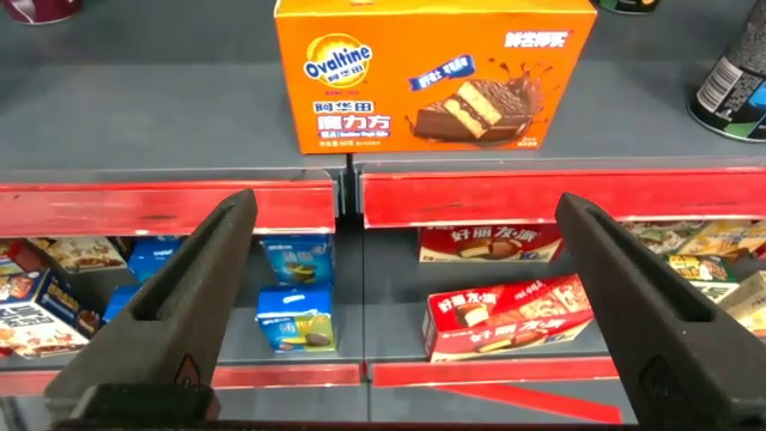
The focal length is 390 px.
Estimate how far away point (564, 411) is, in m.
0.871
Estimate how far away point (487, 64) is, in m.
0.240
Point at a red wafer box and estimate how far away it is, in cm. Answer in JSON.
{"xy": [493, 319], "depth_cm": 53.9}
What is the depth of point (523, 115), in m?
0.269
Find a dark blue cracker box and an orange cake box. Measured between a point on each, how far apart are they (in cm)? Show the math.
Dark blue cracker box: pixel (299, 253), depth ≈ 59.8 cm
Orange cake box: pixel (421, 76), depth ≈ 24.6 cm
Difference across the image ≈ 20.8 cm
Depth difference = 59.8 − 24.6 = 35.2 cm
Distance = √(difference across the image² + depth difference²) = √(20.8² + 35.2²) = 40.9 cm
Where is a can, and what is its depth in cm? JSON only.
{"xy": [727, 103], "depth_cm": 29.0}
